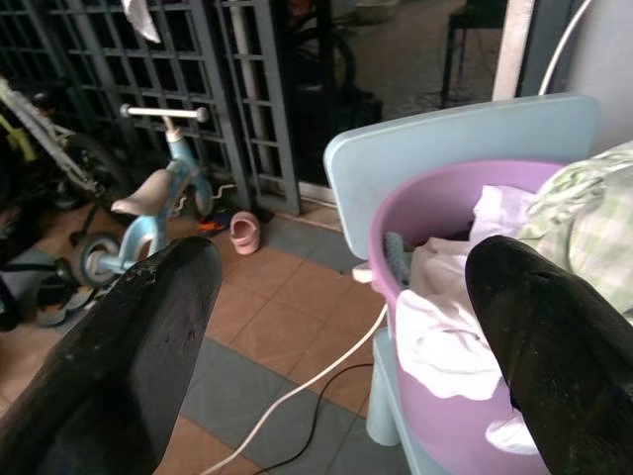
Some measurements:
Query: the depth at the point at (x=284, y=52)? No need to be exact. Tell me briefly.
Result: In camera coordinates, the point at (x=284, y=52) has a depth of 1178 millimetres.
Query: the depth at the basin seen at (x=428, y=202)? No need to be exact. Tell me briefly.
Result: In camera coordinates, the basin seen at (x=428, y=202) has a depth of 514 millimetres.
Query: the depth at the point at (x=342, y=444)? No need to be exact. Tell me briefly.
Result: In camera coordinates, the point at (x=342, y=444) has a depth of 869 millimetres.
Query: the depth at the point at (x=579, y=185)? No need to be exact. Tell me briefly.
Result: In camera coordinates, the point at (x=579, y=185) has a depth of 383 millimetres.
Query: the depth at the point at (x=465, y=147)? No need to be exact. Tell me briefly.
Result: In camera coordinates, the point at (x=465, y=147) has a depth of 533 millimetres.
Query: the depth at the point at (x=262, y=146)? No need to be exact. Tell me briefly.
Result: In camera coordinates, the point at (x=262, y=146) has a depth of 1359 millimetres.
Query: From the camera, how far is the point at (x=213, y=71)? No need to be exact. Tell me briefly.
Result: The point at (x=213, y=71) appears at a camera distance of 1218 millimetres.
